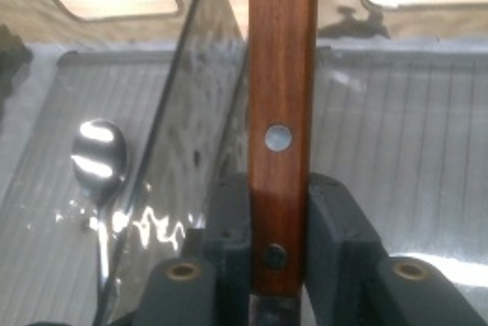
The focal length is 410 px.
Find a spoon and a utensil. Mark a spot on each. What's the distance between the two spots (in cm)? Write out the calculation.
Spoon: at (98, 154), depth ≈ 23.4 cm
Utensil: at (277, 94), depth ≈ 8.0 cm
Difference across the image ≈ 8.9 cm
Depth difference = 23.4 - 8.0 = 15.4 cm
Total distance = sqrt(difference across the image^2 + depth difference^2) = sqrt(8.9^2 + 15.4^2) = 17.8 cm
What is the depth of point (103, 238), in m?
0.24
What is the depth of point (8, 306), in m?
0.24
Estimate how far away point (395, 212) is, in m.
0.20
